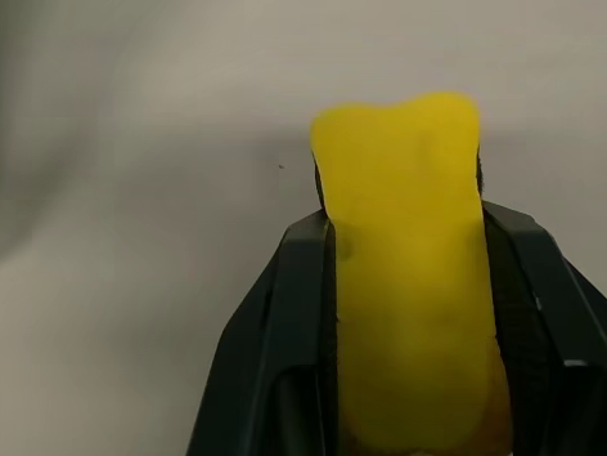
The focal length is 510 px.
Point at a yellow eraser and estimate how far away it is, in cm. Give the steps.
Pixel: (407, 284)
Edge pixels: (392, 105), (429, 452)
Span in pixels = √((429 - 392)² + (452 - 105)²) = 349 px
Real span ≈ 6.5 cm
Depth = focal length × real span / span in pixels = 510 × 6.5 / 349 = 9.5 cm
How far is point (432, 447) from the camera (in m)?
0.078
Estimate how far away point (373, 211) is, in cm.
9.4
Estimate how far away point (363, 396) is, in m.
0.082
